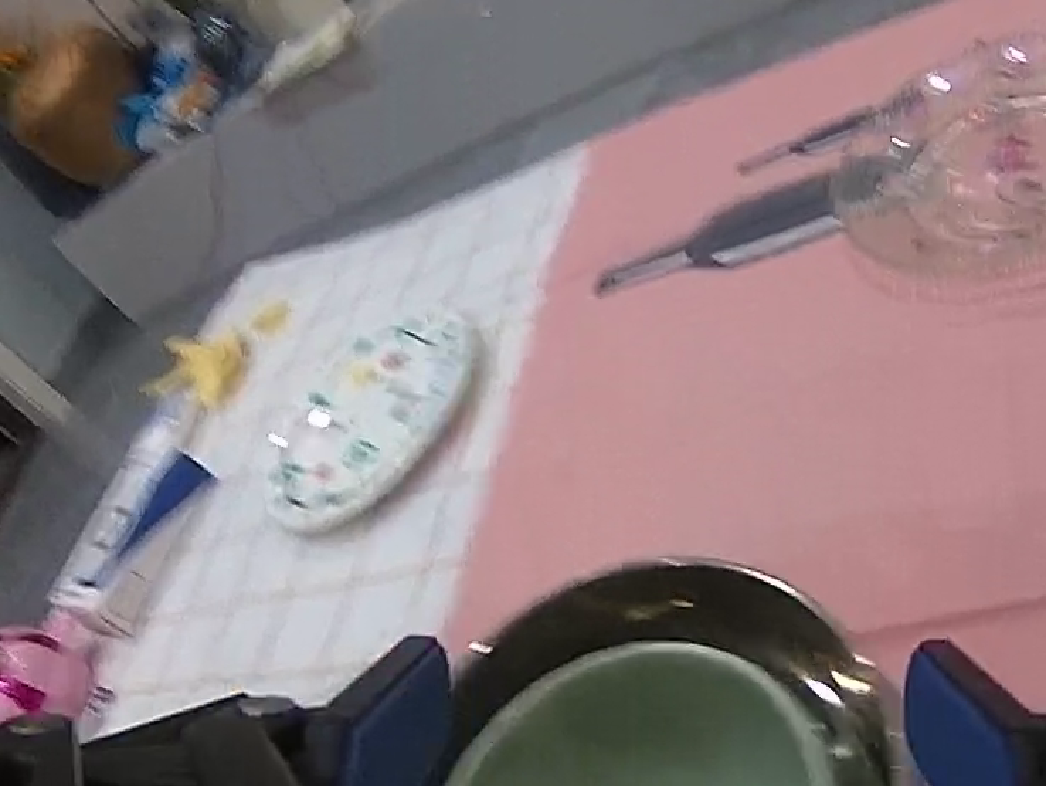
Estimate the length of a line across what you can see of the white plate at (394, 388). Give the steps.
Actual size: about 14.4 cm
Opposite edges: (279, 524), (455, 313)
Size in pixels = sqrt((455 - 279)^2 + (524 - 313)^2) = 275 px
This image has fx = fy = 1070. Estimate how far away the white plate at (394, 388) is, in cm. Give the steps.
Distance = focal length * actual size / size in pixels = 1070 * 14.4 / 275 = 56.0 cm
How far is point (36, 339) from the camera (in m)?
2.23
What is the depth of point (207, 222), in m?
2.01
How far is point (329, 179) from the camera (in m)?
1.88
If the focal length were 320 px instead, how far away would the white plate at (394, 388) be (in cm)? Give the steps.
Distance = focal length * actual size / size in pixels = 320 * 14.4 / 275 = 16.8 cm
